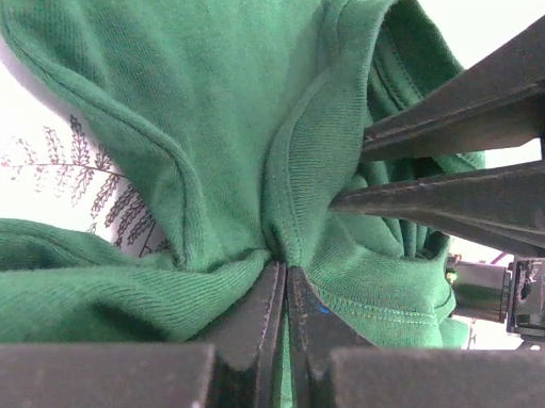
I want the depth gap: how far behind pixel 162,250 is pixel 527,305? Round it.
Around 11 in
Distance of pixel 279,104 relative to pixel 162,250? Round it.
Around 3 in
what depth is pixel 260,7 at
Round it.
Around 6 in
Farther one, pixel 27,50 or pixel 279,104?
Pixel 279,104
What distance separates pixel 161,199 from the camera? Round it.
Around 4 in
